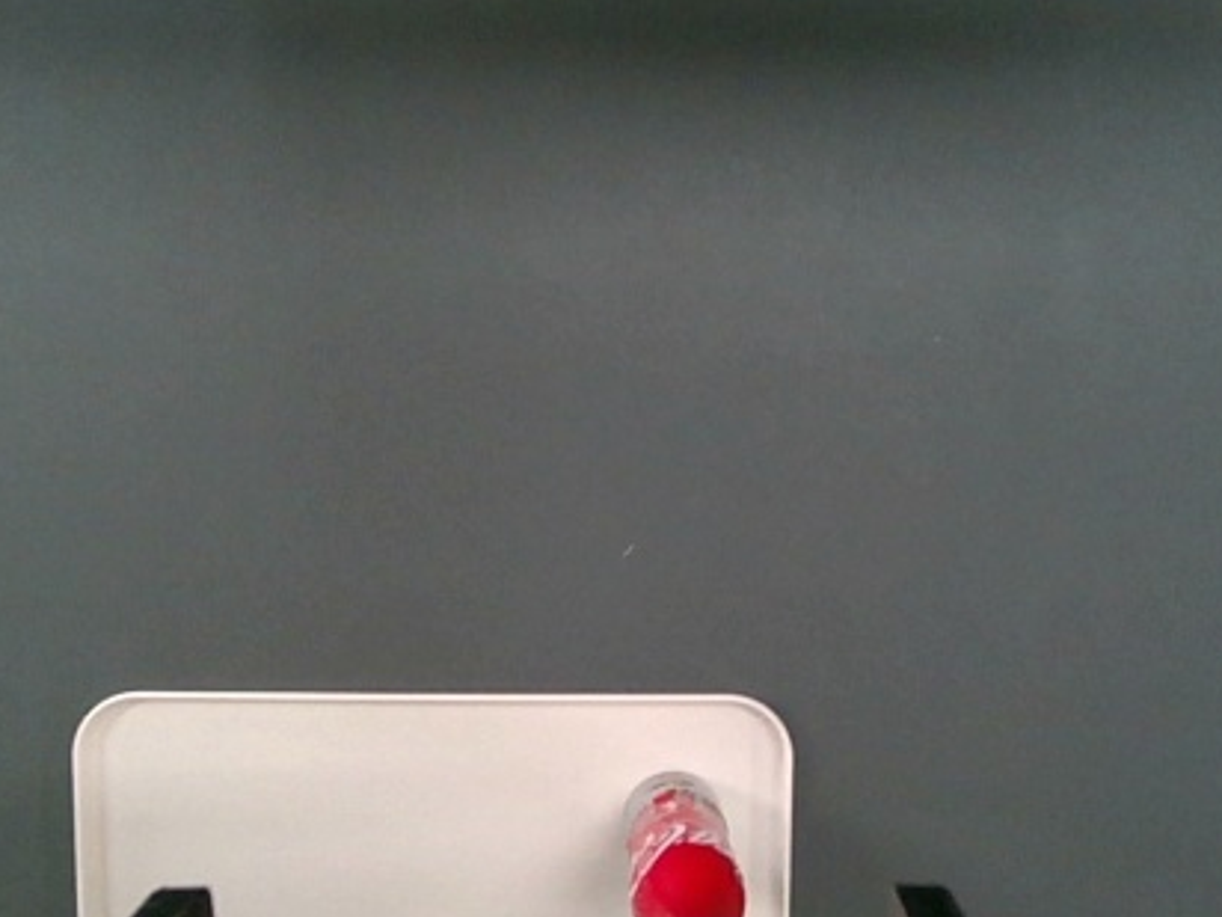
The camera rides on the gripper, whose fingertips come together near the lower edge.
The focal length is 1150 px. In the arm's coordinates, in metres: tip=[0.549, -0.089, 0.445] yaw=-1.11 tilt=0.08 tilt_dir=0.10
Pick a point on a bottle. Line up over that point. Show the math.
Bottle: at (683, 894)
Spot straight below the gripper: (575, 572)
Offset right in the picture ~ 0.042 m
Offset up in the picture ~ -0.117 m
Picture right, in the arm's axes = (cos(yaw), sin(yaw)) = (cos(-1.11), sin(-1.11)) = (0.445, -0.896)
Picture up, in the arm's axes = (-sin(yaw), cos(yaw)) = (0.896, 0.445)
Move = offset right * picture right + offset up * picture up = 0.042 * (0.445, -0.896) + (-0.117) * (0.896, 0.445) = (-0.086, -0.090) m
Goal = tip + move = (0.549, -0.089) + (-0.086, -0.090) = (0.463, -0.179) m
Length of the move = sqrt((-0.086)**2 + (-0.090)**2) = 0.124 m
Lined up to begin with (within 0.02 m)? 0.124 >= 0.02, so no
